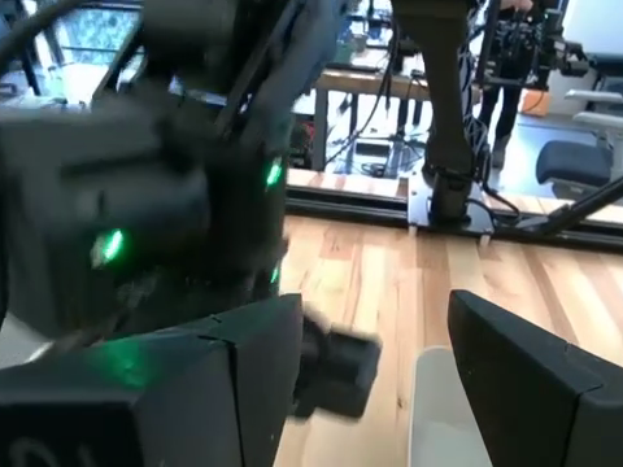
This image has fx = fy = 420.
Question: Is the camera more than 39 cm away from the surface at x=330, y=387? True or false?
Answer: false

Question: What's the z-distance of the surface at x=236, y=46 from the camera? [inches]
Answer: 6.3 in from the camera.

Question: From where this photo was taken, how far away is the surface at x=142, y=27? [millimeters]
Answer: Approximately 174 mm.

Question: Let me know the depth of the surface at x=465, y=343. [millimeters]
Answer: Depth: 91 mm.

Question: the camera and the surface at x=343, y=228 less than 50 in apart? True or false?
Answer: true

